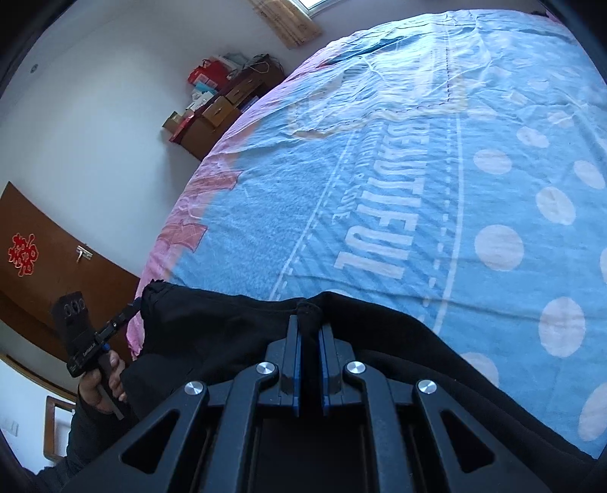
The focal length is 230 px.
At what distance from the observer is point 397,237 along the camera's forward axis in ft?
0.460

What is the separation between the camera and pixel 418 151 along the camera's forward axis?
0.532ft

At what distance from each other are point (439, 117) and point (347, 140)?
105mm

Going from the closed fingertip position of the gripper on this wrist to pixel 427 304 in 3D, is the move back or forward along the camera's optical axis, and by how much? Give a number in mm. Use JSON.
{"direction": "back", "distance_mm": 20}

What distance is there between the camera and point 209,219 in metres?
0.352

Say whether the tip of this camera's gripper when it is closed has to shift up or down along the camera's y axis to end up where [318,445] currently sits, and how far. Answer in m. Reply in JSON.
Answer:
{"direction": "down", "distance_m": 0.066}

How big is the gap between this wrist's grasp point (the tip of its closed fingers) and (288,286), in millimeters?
54

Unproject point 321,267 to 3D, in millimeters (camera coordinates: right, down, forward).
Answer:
(11, 4, 167)

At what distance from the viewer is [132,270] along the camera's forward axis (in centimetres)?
160.7

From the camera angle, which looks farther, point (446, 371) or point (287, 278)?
point (287, 278)

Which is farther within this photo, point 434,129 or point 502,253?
point 434,129

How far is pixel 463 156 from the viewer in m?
0.133

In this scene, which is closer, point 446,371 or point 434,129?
point 446,371

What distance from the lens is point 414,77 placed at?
8.64 inches

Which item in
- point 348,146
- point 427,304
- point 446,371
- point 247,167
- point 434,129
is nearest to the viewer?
point 446,371

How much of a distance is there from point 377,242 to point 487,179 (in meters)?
0.092

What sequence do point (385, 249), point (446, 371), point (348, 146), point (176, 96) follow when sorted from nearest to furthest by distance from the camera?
point (446, 371) < point (385, 249) < point (348, 146) < point (176, 96)

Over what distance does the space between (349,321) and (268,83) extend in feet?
7.795

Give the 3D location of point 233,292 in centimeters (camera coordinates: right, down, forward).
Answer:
(-7.1, 3.0, 22.0)

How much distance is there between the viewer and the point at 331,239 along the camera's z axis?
0.175 meters

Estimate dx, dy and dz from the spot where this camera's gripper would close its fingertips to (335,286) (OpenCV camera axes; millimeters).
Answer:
(18, -20, 21)

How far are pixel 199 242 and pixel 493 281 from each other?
358 millimetres

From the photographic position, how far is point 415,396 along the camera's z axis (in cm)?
6.2

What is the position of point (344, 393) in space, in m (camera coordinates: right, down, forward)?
(0.013, 0.045, 0.070)

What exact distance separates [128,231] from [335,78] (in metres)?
1.974

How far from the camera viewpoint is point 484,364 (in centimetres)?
7.7

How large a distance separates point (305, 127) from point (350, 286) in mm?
279
